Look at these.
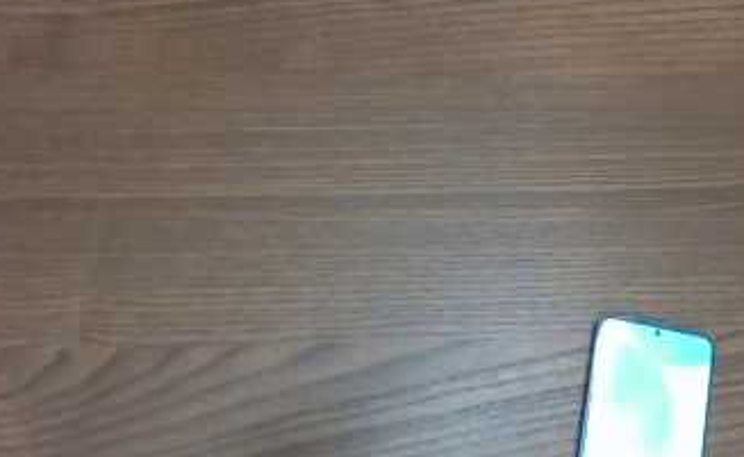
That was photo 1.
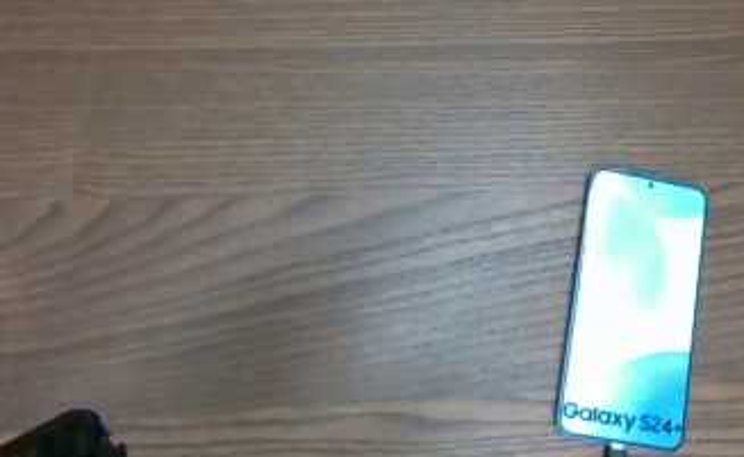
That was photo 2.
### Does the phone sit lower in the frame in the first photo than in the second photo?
Yes

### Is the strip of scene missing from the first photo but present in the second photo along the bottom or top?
Bottom

